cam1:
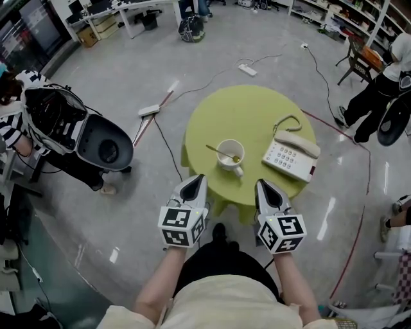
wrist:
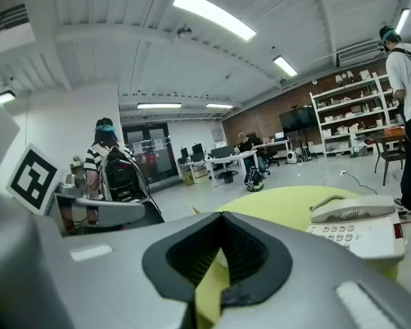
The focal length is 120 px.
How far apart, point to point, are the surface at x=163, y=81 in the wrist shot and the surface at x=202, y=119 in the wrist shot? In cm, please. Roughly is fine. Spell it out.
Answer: three hundred fourteen centimetres
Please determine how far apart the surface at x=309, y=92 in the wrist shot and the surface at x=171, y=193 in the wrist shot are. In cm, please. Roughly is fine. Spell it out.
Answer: five hundred seventeen centimetres
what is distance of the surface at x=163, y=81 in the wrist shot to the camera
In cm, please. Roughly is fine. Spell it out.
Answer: two hundred forty-seven centimetres
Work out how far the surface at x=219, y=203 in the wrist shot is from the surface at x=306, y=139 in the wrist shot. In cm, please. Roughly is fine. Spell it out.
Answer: three hundred twenty-five centimetres
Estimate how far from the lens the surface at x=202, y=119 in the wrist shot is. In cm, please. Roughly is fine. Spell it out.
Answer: five hundred forty-seven centimetres
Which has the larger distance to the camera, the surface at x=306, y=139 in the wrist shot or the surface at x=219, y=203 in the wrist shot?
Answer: the surface at x=306, y=139 in the wrist shot
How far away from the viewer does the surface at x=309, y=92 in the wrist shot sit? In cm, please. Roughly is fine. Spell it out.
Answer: two hundred fifty-five centimetres
